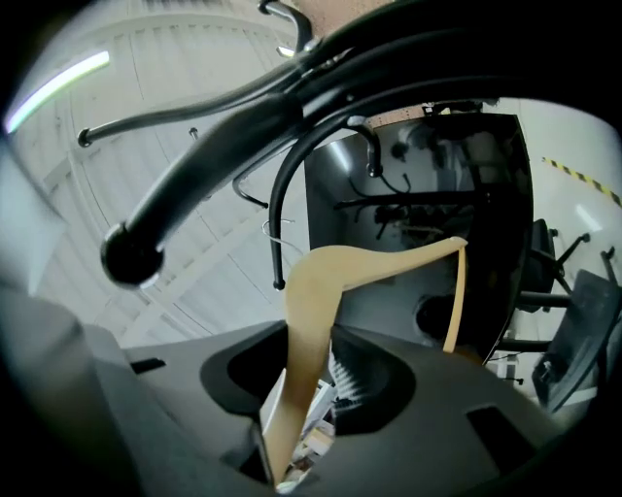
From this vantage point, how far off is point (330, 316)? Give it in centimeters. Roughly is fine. 11cm
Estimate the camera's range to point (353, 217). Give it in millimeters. 411mm
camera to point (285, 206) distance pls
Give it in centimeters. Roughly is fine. 187cm
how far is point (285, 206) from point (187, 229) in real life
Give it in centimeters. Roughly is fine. 117cm
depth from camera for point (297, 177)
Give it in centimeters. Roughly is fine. 217cm
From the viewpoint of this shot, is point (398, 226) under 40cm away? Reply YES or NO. YES
